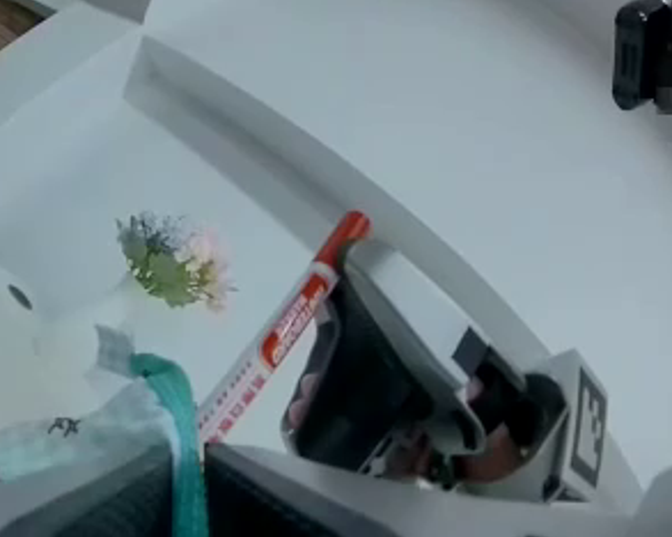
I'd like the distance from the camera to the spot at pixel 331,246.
0.171m
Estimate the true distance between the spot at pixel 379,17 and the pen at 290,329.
1.251m
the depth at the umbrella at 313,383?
No umbrella in this image
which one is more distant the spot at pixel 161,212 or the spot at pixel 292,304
The spot at pixel 161,212
